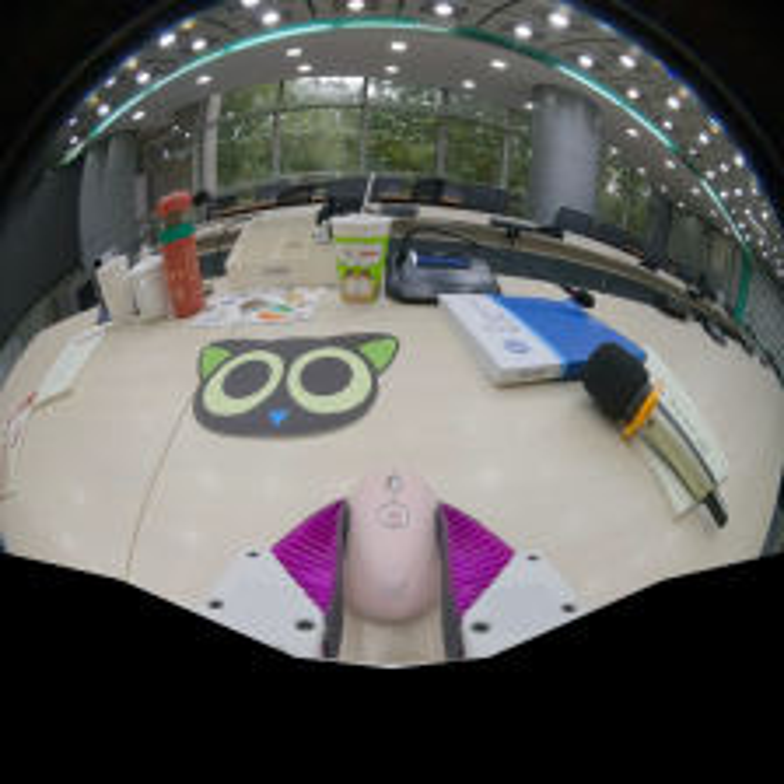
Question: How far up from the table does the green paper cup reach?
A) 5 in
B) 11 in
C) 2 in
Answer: A)

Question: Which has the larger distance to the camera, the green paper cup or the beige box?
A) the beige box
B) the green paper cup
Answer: A)

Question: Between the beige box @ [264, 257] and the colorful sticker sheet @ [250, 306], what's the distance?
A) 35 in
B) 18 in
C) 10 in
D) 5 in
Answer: D)

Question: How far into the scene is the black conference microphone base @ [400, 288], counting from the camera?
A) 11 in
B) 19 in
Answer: B)

